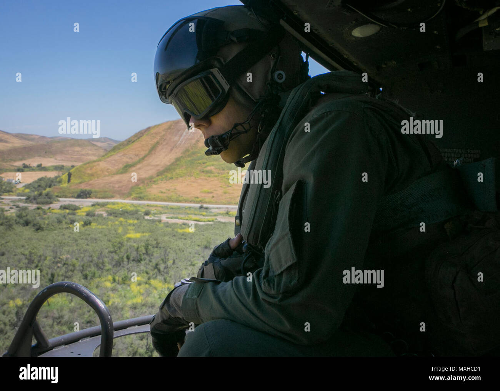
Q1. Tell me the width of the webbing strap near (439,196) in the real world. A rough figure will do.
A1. Looks like 8 centimeters.

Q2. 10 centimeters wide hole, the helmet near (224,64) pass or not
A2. nope

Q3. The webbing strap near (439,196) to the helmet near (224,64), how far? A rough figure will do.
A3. approx 52 centimeters

